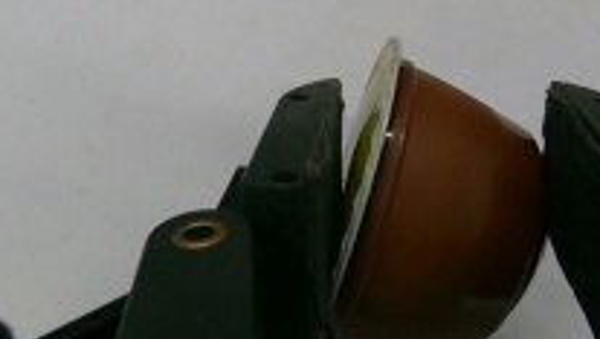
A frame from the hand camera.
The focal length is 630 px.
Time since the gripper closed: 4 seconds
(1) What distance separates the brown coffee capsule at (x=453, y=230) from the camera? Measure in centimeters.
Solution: Approx. 8.7 cm
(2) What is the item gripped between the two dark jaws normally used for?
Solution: It looks like a single-serve pod, which is normally used to make one serving of a drink such as coffee.
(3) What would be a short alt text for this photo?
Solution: Brown capsule held by dark gripper
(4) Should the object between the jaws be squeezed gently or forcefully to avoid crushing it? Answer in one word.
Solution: Gently
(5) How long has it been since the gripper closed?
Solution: It has been 4 seconds since the gripper closed.
